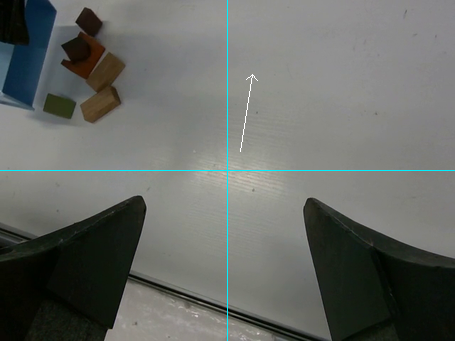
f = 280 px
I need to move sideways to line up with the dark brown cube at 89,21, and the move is 22.2 cm left.
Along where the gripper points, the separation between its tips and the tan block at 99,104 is 25.4 cm.
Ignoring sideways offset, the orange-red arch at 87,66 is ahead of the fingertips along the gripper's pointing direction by 31.8 cm.
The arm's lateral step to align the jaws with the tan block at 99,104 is 19.4 cm left.
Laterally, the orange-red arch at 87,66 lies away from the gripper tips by 22.6 cm left.
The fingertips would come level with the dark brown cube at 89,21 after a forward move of 36.8 cm.
